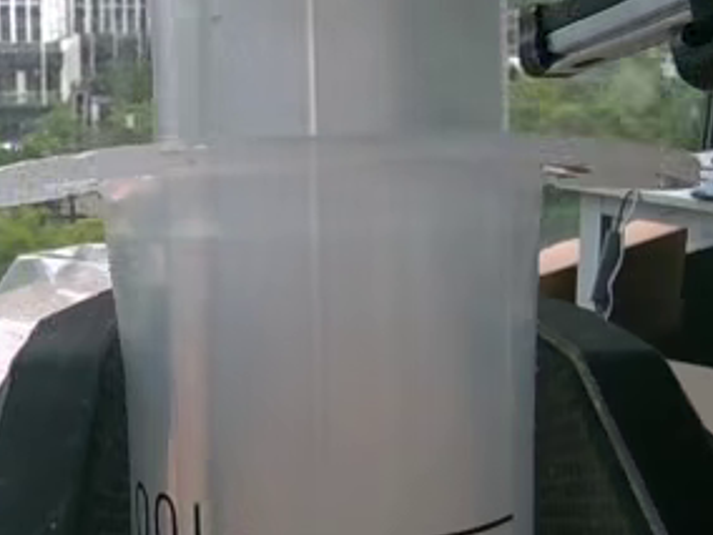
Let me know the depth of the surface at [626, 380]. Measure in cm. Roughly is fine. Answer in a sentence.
The estimated depth of the surface at [626, 380] from the camera is 8cm.
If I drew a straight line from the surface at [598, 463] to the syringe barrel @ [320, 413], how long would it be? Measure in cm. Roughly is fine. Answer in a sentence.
The distance of the surface at [598, 463] from the syringe barrel @ [320, 413] is about 2cm.
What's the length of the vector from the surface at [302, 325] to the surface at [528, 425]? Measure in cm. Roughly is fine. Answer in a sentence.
Measured in 3D, the distance from the surface at [302, 325] to the surface at [528, 425] is 2cm.
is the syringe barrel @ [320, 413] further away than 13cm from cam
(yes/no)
no
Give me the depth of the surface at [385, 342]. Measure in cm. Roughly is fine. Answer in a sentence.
Seen from the camera, the surface at [385, 342] lies at a depth of 7cm.
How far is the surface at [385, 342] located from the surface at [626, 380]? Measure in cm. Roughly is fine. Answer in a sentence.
The Euclidean distance from the surface at [385, 342] to the surface at [626, 380] measures 2cm.
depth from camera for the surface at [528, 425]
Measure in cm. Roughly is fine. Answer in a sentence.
The z-distance from the camera to the surface at [528, 425] is 8cm.
